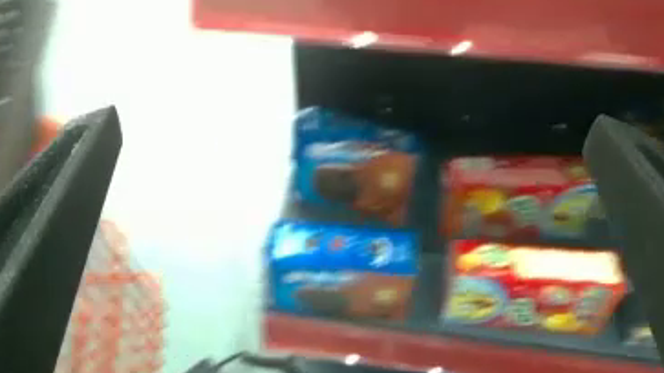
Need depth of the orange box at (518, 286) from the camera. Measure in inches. I'd estimate 21.2 in.
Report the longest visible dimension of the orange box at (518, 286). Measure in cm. My estimate is 15.4 cm.
